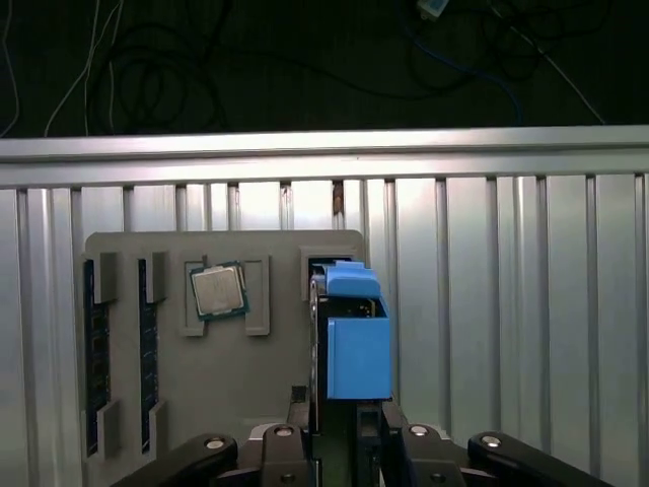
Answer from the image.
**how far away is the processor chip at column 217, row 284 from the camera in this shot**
Roughly 28.2 cm

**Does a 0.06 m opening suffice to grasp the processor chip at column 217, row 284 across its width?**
Yes

